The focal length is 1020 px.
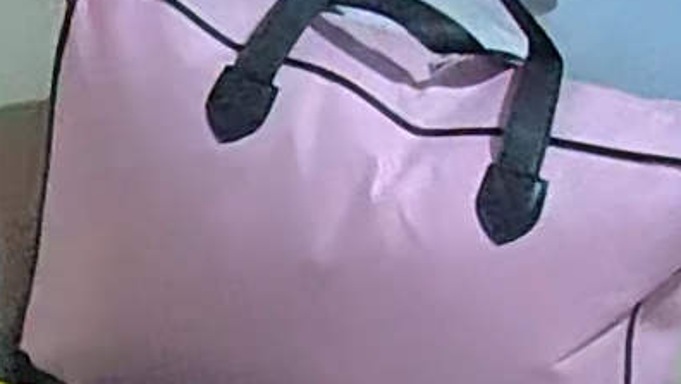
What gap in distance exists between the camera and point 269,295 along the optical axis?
2.252 feet

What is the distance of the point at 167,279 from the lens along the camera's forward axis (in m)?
0.709

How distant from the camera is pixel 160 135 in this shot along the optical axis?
71.1 cm

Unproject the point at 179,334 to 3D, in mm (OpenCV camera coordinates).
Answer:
(-109, 97, 705)

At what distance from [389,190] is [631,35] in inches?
34.50

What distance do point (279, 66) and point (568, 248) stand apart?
0.757 ft

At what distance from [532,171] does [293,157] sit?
6.22 inches

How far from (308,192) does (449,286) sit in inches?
4.40

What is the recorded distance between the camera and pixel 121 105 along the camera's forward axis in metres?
0.718

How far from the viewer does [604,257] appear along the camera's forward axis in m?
0.643

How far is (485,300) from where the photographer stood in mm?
655

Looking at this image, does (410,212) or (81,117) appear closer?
(410,212)

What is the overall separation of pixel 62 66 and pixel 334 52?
0.199 m

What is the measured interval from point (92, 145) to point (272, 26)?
5.98 inches

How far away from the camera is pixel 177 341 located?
70.5 cm

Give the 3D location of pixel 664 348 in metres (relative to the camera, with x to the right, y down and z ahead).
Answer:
(0.242, 0.117, 0.750)

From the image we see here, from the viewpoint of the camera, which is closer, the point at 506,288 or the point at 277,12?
the point at 506,288

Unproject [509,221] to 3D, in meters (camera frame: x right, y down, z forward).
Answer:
(0.109, 0.019, 0.654)

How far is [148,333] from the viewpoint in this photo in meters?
0.712

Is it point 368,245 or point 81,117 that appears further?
point 81,117

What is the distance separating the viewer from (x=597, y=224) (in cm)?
64.3
